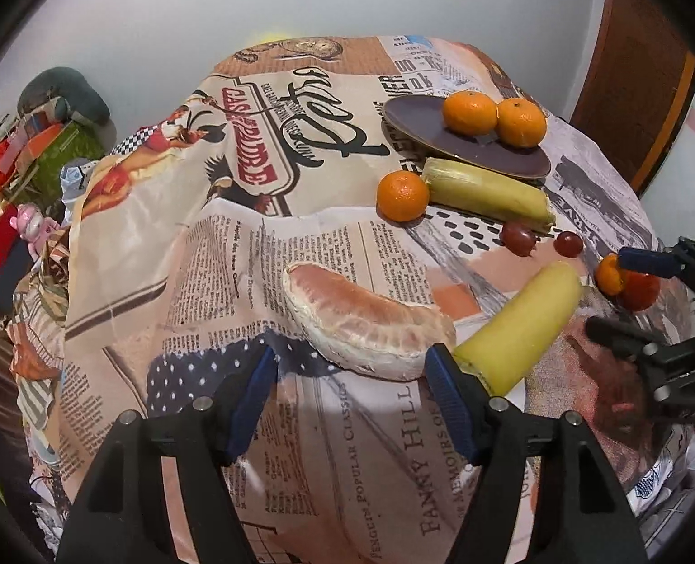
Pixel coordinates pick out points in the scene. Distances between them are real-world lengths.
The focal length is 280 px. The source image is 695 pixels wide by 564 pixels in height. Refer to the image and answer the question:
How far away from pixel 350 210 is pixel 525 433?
0.574 ft

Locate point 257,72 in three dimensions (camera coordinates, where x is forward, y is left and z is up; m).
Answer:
(0.343, 0.150, 0.343)

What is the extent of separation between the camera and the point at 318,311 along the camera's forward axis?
136 millimetres

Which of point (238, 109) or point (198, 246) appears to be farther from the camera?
point (238, 109)

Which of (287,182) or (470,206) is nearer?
(470,206)

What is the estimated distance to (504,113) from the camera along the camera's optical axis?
0.755 feet

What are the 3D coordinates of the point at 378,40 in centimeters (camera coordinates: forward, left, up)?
(44.0, -6.6, 53.5)

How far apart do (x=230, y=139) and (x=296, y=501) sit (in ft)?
0.96

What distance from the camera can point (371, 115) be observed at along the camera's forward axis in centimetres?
28.6

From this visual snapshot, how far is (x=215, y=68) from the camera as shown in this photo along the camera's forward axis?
34.2 centimetres

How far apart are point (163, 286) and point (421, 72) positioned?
48.7 centimetres

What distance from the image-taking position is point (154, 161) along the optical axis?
7.85 inches

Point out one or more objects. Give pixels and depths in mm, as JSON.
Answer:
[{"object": "pomelo segment", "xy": [365, 327], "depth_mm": 128}]

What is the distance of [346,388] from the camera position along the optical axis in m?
0.13

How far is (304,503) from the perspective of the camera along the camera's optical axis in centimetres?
9.8

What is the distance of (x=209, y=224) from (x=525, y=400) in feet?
0.73

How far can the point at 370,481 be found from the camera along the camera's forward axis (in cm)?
10.3

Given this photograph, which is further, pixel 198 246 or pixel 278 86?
pixel 278 86
